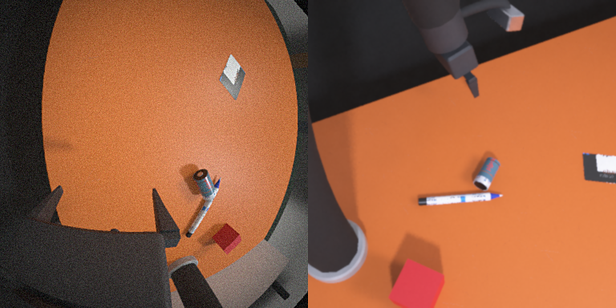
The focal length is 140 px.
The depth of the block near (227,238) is 10.0 inches.
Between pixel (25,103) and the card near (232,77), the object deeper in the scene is pixel (25,103).
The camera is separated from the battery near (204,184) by 7.7 inches.
